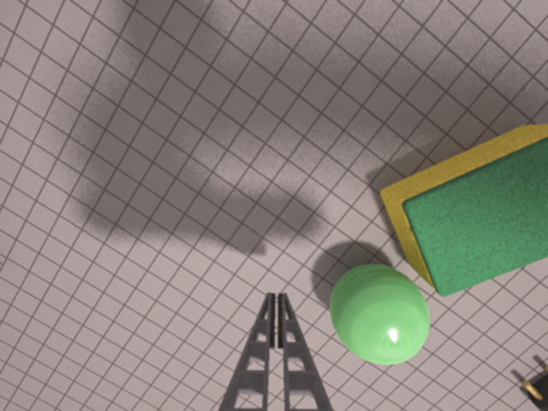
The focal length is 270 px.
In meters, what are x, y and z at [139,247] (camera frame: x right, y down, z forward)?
(-0.096, 0.029, 0.192)

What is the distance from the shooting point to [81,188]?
183 mm

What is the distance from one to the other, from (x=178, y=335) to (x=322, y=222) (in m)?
0.141

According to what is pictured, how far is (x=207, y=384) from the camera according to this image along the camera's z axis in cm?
21.9

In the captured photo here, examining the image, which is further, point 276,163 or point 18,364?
point 18,364

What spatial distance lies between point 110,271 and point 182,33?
0.549 ft

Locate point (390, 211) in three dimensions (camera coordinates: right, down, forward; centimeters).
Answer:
(7.3, 0.4, 17.1)

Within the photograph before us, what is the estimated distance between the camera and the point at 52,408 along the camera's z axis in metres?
0.230

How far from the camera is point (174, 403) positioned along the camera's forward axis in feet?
0.738

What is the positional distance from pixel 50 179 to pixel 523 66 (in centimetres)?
30.4

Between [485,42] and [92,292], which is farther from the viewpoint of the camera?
[92,292]

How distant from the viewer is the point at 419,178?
16.3 cm

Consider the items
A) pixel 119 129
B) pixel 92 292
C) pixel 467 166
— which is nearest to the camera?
pixel 467 166

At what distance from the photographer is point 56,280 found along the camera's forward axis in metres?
0.200

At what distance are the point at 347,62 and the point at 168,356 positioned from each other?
0.245 meters

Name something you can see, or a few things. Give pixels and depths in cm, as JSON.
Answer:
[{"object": "sponge", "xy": [475, 211], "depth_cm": 14.0}, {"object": "ball", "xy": [379, 313], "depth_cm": 14.1}]

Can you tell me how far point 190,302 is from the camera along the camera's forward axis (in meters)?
0.202

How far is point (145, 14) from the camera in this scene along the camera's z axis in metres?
0.157
